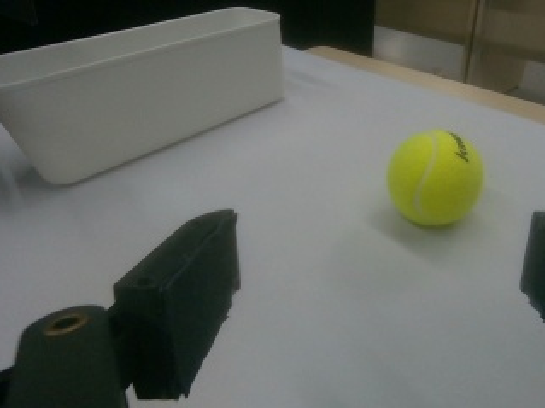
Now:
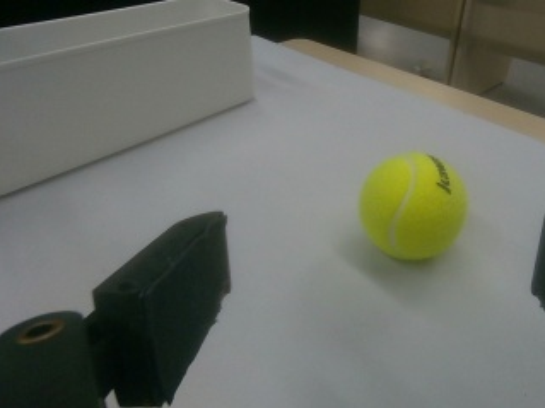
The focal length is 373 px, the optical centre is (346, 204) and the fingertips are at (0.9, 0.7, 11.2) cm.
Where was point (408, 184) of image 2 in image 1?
[430, 154]
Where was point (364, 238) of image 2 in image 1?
[391, 207]
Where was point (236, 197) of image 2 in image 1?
[272, 180]
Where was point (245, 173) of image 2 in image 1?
[278, 160]
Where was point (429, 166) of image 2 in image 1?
[448, 139]
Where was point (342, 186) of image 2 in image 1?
[368, 169]
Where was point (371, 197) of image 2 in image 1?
[398, 168]
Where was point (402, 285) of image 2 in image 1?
[424, 248]
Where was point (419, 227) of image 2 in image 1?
[440, 192]
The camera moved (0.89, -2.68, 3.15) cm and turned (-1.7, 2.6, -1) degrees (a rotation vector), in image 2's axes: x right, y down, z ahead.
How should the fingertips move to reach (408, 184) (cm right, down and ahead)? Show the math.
Match in image 1: (430, 154)
Lens distortion: small
Corrected for the turn = (430, 154) rotated by (1.7, -2.6, 1) degrees = (414, 145)
Shift in y = 145 − 184 = -39 px
Pixels from centre = 145 − 204 = -59 px
Depth = (focal length × move down − pixels from centre × move ahead) / shift = (373 × (-2.68) − (-59) × 3.15) / (-39) = (-999.64 − (-185.85)) / (-39) = -813.79 / (-39) = 20.9 cm
Right of the camera = (x − centre x) × depth / focal length = (408 − 346) × 20.9 / 373 = 3.5 cm
Down from the camera = (y − centre y) × depth / focal length = (184 − 204) × 20.9 / 373 = -1.1 cm
From the fingertips = (right, down, depth) − fingertips = (3.5, -1.1, 20.9) − (0.9, 0.7, 11.2) = (2.6, -1.8, 9.7) cm
Between the fingers? no
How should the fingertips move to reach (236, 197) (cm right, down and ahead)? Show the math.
Match in image 1: (272, 180)
Lens distortion: small
Corrected for the turn = (272, 180) rotated by (1.7, -2.6, 1) degrees = (255, 167)
Shift in y = 167 − 197 = -30 px
Pixels from centre = 167 − 204 = -37 px
Depth = (focal length × move down − pixels from centre × move ahead) / shift = (373 × (-2.68) − (-37) × 3.15) / (-30) = (-999.64 − (-116.55)) / (-30) = -883.09 / (-30) = 29.4 cm
Right of the camera = (x − centre x) × depth / focal length = (236 − 346) × 29.4 / 373 = -8.7 cm
Down from the camera = (y − centre y) × depth / focal length = (197 − 204) × 29.4 / 373 = -0.6 cm
From the fingertips = (right, down, depth) − fingertips = (-8.7, -0.6, 29.4) − (0.9, 0.7, 11.2) = (-9.6, -1.3, 18.2) cm
Between the fingers? no
